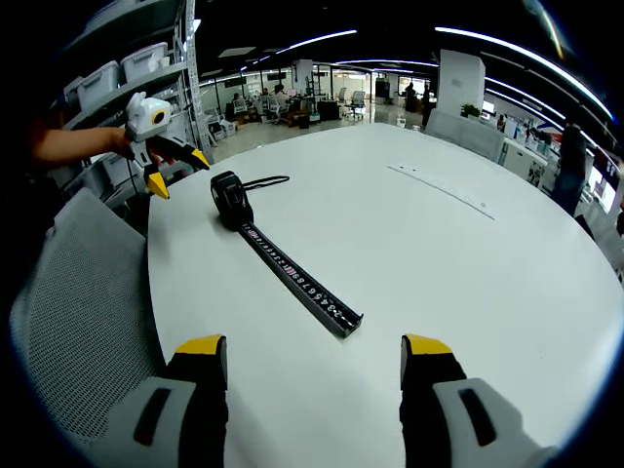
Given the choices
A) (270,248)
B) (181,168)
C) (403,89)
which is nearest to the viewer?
(270,248)

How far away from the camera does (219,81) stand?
4250mm

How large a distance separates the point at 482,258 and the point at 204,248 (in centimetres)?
44.1

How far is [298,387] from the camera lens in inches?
5.97

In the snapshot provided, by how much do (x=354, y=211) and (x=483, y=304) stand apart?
251mm

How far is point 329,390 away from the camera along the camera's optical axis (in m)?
0.149

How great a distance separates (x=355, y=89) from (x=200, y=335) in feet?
22.492

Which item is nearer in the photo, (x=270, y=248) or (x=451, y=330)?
(x=451, y=330)

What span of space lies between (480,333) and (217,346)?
0.256m

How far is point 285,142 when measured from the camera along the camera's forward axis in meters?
0.700

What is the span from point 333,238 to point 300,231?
52 millimetres

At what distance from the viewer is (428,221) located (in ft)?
1.032

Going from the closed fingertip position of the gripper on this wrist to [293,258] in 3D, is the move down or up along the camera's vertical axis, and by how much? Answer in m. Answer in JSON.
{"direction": "up", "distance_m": 0.039}

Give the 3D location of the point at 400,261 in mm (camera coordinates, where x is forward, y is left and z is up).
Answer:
(255, -111, -27)

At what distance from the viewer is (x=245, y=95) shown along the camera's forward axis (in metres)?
4.818

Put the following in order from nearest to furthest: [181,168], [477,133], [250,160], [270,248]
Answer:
[270,248]
[250,160]
[477,133]
[181,168]

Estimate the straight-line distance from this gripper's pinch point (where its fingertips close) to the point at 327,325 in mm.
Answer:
75

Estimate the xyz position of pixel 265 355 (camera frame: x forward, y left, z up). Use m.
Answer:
(0.176, 0.049, -0.112)

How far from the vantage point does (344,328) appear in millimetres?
181

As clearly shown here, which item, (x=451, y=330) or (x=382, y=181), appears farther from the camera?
(x=382, y=181)

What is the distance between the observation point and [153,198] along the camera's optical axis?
47.8 cm

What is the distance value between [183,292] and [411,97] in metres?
6.685

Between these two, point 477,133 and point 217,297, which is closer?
point 217,297

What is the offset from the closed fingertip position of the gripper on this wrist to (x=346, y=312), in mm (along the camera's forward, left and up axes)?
(69, -26, -8)

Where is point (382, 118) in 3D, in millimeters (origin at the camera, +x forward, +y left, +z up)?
(4396, -1708, 3149)

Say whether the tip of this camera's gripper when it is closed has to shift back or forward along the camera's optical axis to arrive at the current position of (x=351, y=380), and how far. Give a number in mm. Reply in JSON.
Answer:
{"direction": "forward", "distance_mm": 28}

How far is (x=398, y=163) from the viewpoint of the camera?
0.507 metres
